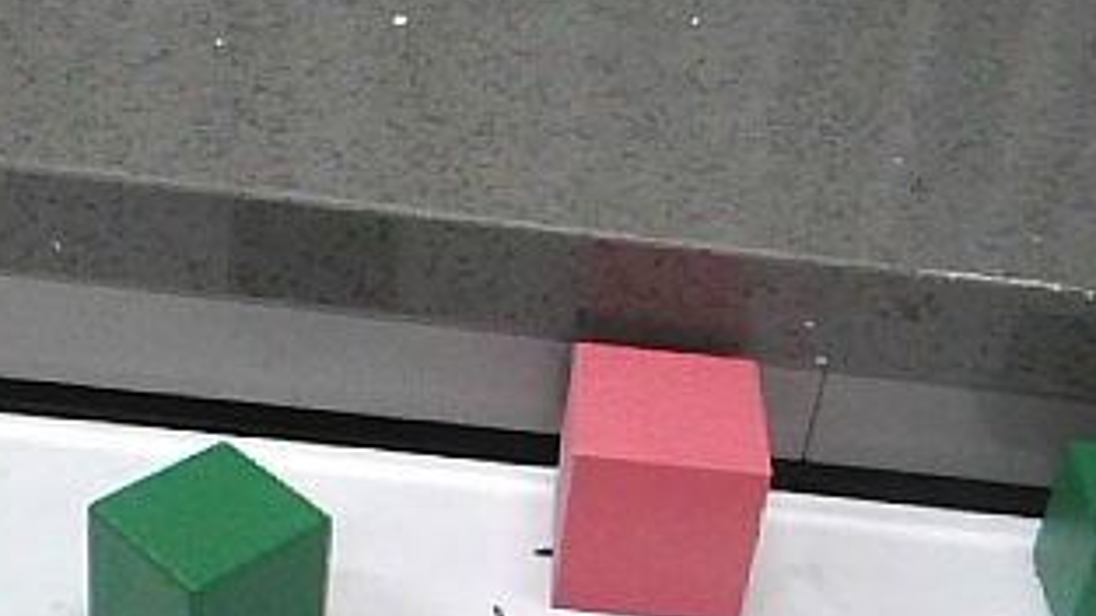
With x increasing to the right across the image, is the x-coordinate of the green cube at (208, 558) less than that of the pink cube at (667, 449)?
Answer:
yes
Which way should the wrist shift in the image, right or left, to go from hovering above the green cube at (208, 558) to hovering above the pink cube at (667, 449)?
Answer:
right
